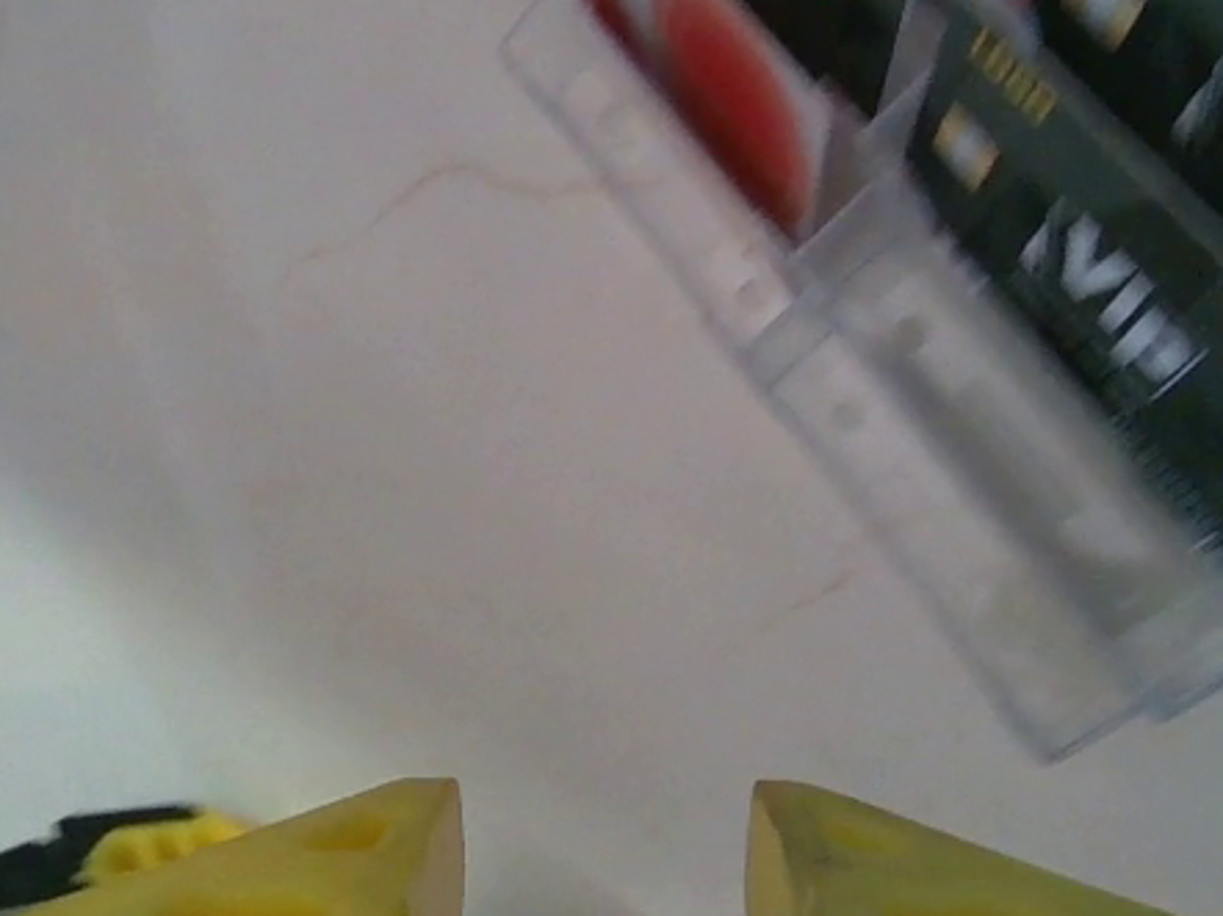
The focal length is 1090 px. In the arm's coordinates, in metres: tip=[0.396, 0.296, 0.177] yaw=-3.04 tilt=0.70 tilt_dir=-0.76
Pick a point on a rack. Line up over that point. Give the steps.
Rack: at (955, 582)
Going straight down, the gripper lands at: (959, 628)
Gap right in the image ≈ -0.001 m
Gap up in the image ≈ 0.010 m
Image right, in the arm's axes = (cos(yaw), sin(yaw)) = (cos(-3.04), sin(-3.04)) = (-0.995, -0.101)
Image up, in the arm's axes = (-sin(yaw), cos(yaw)) = (0.101, -0.995)
Move = gap right · image right + gap up · image up = -0.001 · (-0.995, -0.101) + 0.010 · (0.101, -0.995) = (0.002, -0.010) m
Goal = tip + move = (0.396, 0.296) + (0.002, -0.010) = (0.398, 0.286) m
Distance to move = √(0.002² + (-0.010)²) = 0.010 m
Lined up already (within 0.02 m)? 0.010 < 0.02, so yes
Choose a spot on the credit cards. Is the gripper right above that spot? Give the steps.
Credit cards: at (1094, 195)
Going straight down, the gripper lands at: (959, 628)
Gap right in the image ≈ 0.033 m
Gap up in the image ≈ 0.071 m
Image right, in the arm's axes = (cos(yaw), sin(yaw)) = (cos(-3.04), sin(-3.04)) = (-0.995, -0.101)
Image up, in the arm's axes = (-sin(yaw), cos(yaw)) = (0.101, -0.995)
Move = gap right · image right + gap up · image up = 0.033 · (-0.995, -0.101) + 0.071 · (0.101, -0.995) = (-0.026, -0.074) m
Goal = tip + move = (0.396, 0.296) + (-0.026, -0.074) = (0.370, 0.222) m
Distance to move = √((-0.026)² + (-0.074)²) = 0.078 m
Lined up (within 0.02 m)? 0.078 ≥ 0.02, so no
